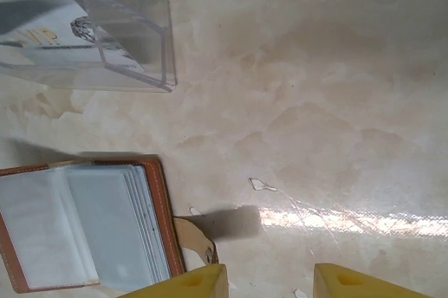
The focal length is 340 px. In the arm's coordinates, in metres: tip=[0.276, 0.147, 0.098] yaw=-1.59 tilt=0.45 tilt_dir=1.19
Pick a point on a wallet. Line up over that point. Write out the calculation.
Wallet: at (79, 223)
Spot straight below the gripper: (343, 174)
Offset right in the image ≈ -0.188 m
Offset up in the image ≈ -0.062 m
Image right, in the arm's axes = (cos(yaw), sin(yaw)) = (cos(-1.59), sin(-1.59)) = (-0.019, -1.000)
Image up, in the arm's axes = (-sin(yaw), cos(yaw)) = (1.000, -0.019)
Move = offset right * image right + offset up * image up = -0.188 * (-0.019, -1.000) + (-0.062) * (1.000, -0.019) = (-0.058, 0.189) m
Goal = tip + move = (0.276, 0.147) + (-0.058, 0.189) = (0.218, 0.336) m
Length of the move = sqrt((-0.058)^2 + 0.189^2) = 0.198 m
Already lined up (within 0.02 m)? 0.198 >= 0.02, so no
